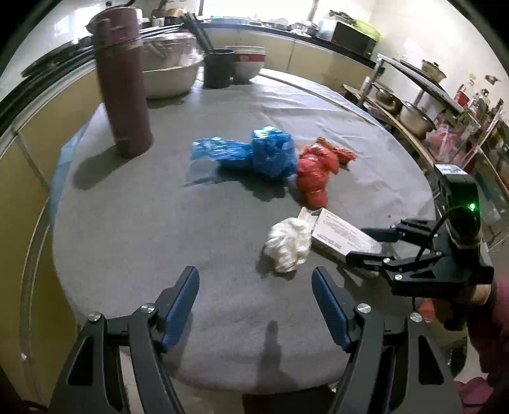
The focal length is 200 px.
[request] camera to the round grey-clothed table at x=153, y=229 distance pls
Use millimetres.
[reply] 187 millimetres
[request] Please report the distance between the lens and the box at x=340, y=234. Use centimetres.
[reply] 20.6 centimetres
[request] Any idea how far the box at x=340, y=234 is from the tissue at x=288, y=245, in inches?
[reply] 2.8 inches
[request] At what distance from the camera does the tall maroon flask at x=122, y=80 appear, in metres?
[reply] 0.145 metres
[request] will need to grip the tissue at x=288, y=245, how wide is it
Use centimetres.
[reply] 4.6 centimetres
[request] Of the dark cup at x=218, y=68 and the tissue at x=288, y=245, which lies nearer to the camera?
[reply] the tissue
